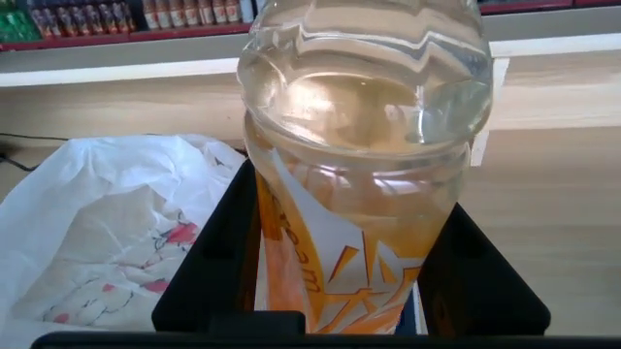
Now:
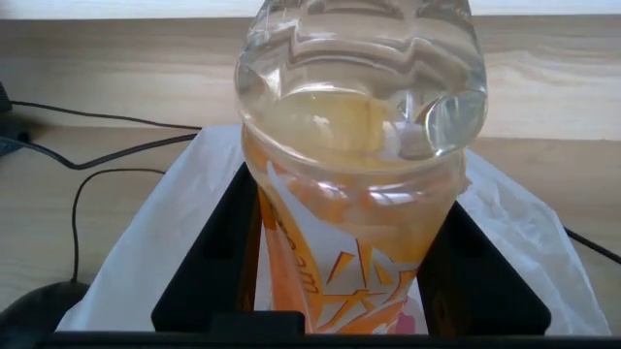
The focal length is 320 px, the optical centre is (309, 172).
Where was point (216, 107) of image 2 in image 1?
[127, 128]
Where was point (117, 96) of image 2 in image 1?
[62, 125]
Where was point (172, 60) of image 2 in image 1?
[92, 101]
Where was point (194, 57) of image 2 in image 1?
[105, 98]
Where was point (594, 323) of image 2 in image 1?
hidden
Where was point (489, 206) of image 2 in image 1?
[221, 174]
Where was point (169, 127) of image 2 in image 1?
hidden
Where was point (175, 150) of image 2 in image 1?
hidden
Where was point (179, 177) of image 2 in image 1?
[45, 163]
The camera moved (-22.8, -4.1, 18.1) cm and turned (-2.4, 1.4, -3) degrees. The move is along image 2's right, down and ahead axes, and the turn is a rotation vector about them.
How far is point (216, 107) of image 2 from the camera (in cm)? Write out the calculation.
In image 1: (127, 128)
Lens distortion: small
With the camera's turn undone = (127, 128) rotated by (2.4, -1.4, 3) degrees = (118, 104)
Parallax in x = 118 - 216 = -98 px
Pixels from centre = 118 - 309 = -191 px
Depth = (focal length · move right - pixels from centre · move ahead) / parallax = (320 · (-22.8) - (-191) · 18.1) / (-98) = (-7296 - (-3457.1)) / (-98) = -3838.9 / (-98) = 39.2 cm
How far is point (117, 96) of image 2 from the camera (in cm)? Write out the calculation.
In image 1: (62, 125)
Lens distortion: small
With the camera's turn undone = (62, 125) rotated by (2.4, -1.4, 3) degrees = (50, 97)
Parallax in x = 50 - 117 = -67 px
Pixels from centre = 50 - 309 = -259 px
Depth = (focal length · move right - pixels from centre · move ahead) / parallax = (320 · (-22.8) - (-259) · 18.1) / (-67) = (-7296 - (-4687.9)) / (-67) = -2608.1 / (-67) = 38.9 cm
